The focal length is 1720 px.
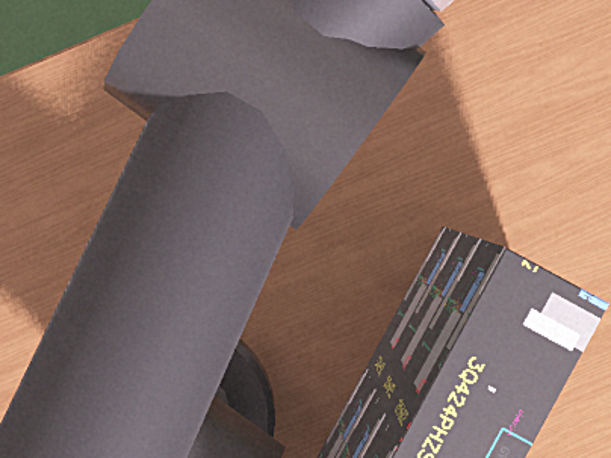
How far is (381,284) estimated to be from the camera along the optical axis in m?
1.069

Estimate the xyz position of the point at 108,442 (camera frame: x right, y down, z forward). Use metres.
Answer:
(-0.074, 0.080, 0.646)

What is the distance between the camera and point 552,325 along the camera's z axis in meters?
0.749

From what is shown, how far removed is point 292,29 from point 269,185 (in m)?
0.063

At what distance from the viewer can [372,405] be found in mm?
922

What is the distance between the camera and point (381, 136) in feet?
3.499

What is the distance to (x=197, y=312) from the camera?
0.669 m

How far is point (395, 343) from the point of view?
3.199 ft

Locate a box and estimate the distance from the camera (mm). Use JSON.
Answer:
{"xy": [436, 425], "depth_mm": 750}

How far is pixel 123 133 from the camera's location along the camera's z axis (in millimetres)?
1065

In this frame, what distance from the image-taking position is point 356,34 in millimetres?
696

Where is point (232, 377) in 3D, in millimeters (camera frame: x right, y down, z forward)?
(-44, 89, 1035)

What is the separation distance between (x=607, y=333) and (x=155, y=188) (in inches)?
18.46
